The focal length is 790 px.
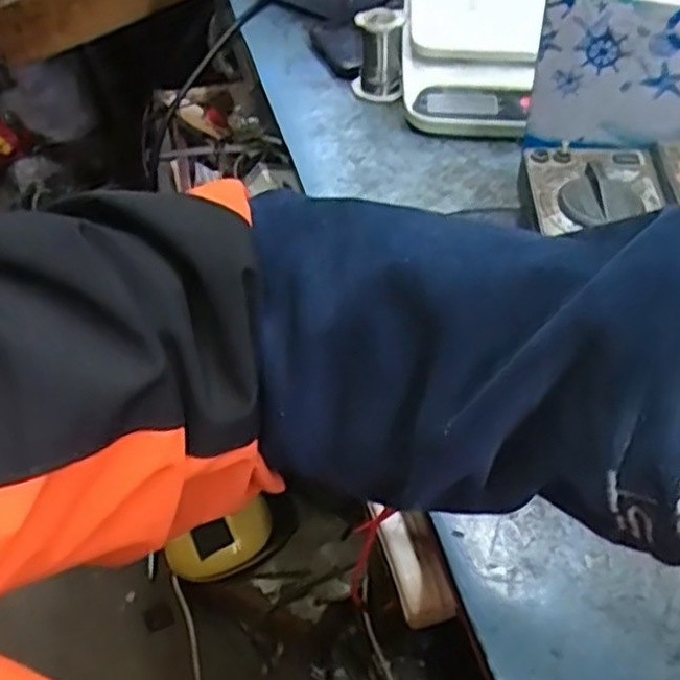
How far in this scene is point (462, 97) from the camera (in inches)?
23.36

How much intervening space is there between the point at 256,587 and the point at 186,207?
0.912 metres

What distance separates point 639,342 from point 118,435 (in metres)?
0.140

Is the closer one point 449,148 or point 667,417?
point 667,417

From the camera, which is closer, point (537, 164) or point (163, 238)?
point (163, 238)

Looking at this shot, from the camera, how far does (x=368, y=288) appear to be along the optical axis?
24.2 centimetres

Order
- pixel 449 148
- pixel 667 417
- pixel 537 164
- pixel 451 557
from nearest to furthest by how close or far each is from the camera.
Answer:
pixel 667 417 → pixel 451 557 → pixel 537 164 → pixel 449 148

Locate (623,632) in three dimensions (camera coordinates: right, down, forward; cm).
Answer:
(12.8, 13.3, 35.3)

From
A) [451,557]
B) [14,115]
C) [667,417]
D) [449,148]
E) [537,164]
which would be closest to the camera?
[667,417]

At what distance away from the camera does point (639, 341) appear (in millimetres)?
192

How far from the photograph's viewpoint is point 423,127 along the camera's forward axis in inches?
23.23

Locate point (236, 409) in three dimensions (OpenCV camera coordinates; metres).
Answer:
(-0.032, 0.021, 0.243)

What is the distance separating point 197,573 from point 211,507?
847mm

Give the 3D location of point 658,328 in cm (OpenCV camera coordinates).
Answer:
(7.9, -0.3, 19.2)

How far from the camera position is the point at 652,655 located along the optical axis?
345 mm

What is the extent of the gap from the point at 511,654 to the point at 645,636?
0.062 m

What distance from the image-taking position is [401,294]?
0.235 meters

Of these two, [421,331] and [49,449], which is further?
[421,331]

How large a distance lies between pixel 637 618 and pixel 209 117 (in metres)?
0.621

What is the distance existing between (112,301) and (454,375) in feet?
0.325

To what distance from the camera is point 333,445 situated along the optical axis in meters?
0.264

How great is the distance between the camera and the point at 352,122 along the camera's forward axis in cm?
60.9

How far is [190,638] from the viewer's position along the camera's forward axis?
1172 mm
